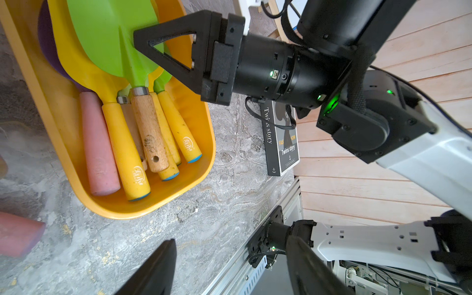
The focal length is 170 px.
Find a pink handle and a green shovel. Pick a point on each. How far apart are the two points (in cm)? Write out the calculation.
Pink handle: at (104, 180), depth ~ 16.3 cm
Green shovel: at (105, 21), depth ~ 14.5 cm
Difference in the image plane ~ 13.5 cm
Depth difference = 16.3 - 14.5 = 1.8 cm
Distance = sqrt(difference in the image plane**2 + depth difference**2) = sqrt(13.5**2 + 1.8**2) = 13.6 cm
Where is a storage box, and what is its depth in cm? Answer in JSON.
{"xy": [54, 93], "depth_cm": 16.5}
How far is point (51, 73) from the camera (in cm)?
16.3
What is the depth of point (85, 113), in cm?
16.6
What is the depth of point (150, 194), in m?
0.190
